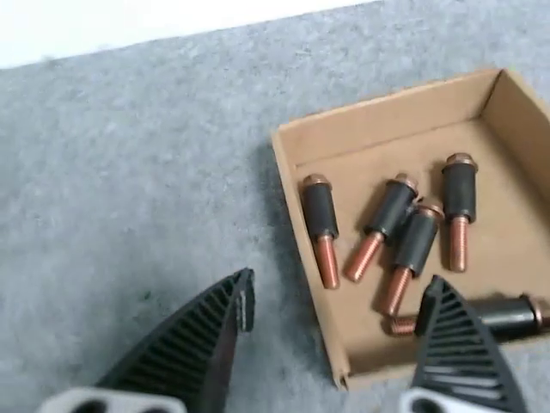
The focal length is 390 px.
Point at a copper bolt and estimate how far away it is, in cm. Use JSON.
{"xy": [373, 241], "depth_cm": 22.2}
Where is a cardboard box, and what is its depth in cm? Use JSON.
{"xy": [484, 114], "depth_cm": 26.7}
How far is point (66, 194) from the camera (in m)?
0.297
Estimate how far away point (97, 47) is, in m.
0.397
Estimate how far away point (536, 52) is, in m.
0.300
